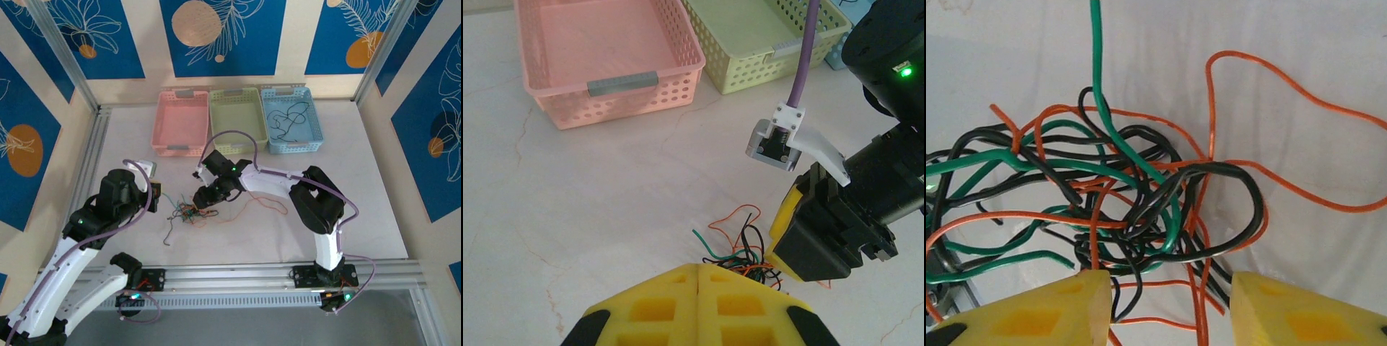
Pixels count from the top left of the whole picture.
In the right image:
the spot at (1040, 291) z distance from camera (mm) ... 80
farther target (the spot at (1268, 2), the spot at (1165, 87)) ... spot at (1165, 87)
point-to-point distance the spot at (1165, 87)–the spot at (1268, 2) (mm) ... 51
